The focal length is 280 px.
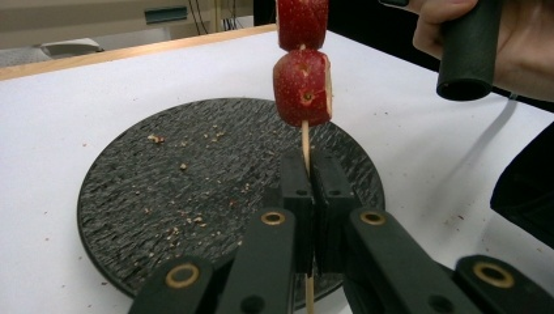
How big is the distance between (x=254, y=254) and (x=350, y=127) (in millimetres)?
266

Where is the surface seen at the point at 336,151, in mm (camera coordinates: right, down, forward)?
(51, -5, 244)

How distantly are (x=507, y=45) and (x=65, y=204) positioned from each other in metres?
0.287

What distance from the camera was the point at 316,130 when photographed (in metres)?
0.265

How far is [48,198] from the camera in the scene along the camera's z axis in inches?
7.95

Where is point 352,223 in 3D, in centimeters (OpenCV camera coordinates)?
(1.8, 1.6, 6.9)

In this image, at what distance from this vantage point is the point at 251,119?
0.898ft

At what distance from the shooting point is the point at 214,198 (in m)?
0.203

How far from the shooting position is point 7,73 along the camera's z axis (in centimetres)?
37.1

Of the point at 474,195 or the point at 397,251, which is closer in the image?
the point at 397,251

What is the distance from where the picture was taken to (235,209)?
0.647 ft

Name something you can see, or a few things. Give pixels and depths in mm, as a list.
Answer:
- plate (131,216): 178 mm

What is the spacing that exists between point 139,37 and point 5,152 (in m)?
1.792

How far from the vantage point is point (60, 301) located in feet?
0.495

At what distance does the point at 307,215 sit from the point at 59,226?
188 mm

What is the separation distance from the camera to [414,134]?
307 millimetres

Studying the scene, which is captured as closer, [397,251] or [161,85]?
[397,251]

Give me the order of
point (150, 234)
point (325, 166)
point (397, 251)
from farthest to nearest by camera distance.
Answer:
point (150, 234) > point (325, 166) > point (397, 251)
